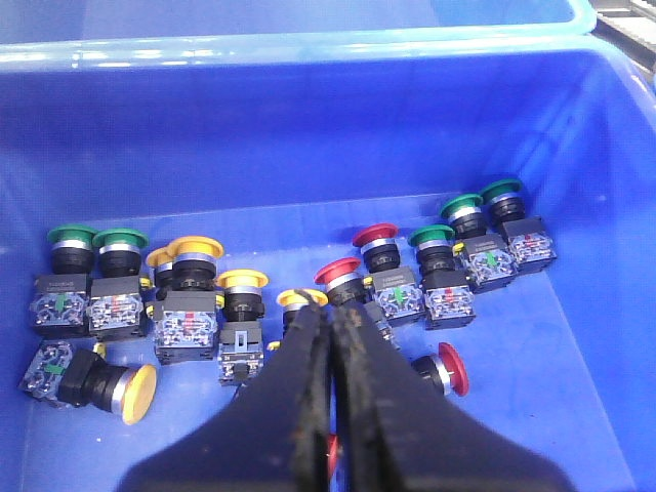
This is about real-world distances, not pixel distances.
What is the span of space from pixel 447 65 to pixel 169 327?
24.9 cm

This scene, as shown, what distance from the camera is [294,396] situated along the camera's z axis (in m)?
0.073

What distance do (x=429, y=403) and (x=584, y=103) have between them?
344 millimetres

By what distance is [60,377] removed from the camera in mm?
320

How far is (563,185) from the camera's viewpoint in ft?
1.278

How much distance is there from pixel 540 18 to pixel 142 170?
0.318m

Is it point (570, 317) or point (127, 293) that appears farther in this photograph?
point (570, 317)

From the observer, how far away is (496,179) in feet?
1.465

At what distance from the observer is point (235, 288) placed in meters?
0.360

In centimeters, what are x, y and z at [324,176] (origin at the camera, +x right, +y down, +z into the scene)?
(-0.4, -3.8, 40.8)

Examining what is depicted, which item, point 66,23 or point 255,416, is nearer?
point 255,416

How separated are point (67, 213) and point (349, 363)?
35.8cm

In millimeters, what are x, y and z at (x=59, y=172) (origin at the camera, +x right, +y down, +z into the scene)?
(-186, -35, 350)

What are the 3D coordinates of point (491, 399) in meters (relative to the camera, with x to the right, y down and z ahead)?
(0.117, 0.127, 0.366)

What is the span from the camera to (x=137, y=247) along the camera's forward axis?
0.377 m

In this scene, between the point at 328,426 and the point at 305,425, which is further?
the point at 328,426

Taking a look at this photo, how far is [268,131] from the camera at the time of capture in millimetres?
351

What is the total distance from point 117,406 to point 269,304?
4.81 inches

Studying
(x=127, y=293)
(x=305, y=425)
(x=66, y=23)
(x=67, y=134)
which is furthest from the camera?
(x=66, y=23)

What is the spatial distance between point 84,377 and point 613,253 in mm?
358

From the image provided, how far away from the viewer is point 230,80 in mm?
307

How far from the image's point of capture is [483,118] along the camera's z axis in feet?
1.240

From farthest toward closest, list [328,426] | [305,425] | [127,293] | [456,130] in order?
[456,130], [127,293], [328,426], [305,425]
